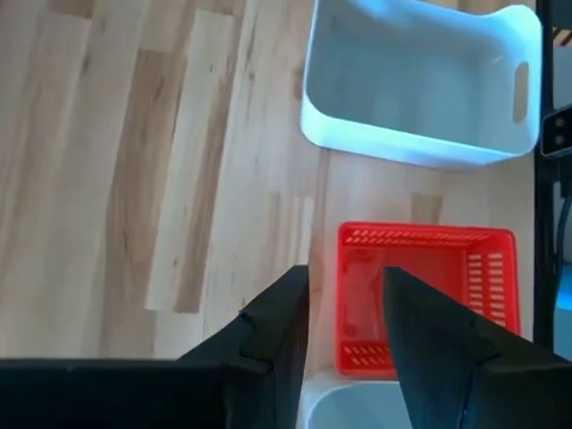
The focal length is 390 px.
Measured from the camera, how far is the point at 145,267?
0.334 meters

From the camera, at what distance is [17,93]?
1.137ft

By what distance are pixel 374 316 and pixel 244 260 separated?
0.127 m

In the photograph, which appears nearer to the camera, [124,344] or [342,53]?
[124,344]

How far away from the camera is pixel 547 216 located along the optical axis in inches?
14.79

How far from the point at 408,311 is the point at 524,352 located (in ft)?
0.087

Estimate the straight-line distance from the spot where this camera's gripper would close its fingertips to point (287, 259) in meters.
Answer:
0.239

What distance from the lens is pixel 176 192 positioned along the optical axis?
0.346 m

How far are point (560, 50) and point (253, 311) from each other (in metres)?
0.526

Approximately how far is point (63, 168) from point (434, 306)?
34.7 cm

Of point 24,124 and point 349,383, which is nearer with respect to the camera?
point 349,383

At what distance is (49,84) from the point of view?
1.149 ft

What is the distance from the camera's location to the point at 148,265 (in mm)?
335

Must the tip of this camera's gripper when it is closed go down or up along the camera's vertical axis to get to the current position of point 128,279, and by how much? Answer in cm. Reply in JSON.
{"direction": "down", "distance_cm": 3.4}

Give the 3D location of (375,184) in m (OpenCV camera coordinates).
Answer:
(0.086, -0.029, 0.363)

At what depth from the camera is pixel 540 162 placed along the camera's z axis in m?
0.381

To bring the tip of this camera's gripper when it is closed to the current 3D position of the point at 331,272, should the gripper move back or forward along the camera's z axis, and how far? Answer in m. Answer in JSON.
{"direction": "forward", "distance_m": 0.239}

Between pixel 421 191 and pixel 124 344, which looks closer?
pixel 124 344

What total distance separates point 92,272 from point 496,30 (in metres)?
0.421

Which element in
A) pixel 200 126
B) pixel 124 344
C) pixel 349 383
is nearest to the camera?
pixel 349 383

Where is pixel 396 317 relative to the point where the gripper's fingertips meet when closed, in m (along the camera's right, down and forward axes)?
(0.007, 0.005, -0.018)

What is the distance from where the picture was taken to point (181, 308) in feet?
1.088

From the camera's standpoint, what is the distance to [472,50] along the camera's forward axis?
37.9cm

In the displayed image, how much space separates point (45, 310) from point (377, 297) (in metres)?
0.276

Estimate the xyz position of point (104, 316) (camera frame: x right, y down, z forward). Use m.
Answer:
(-0.148, 0.083, 0.326)

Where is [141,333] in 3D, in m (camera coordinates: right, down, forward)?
(-0.118, 0.098, 0.326)

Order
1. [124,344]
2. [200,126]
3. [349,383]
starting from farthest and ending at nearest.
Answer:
[200,126] → [124,344] → [349,383]
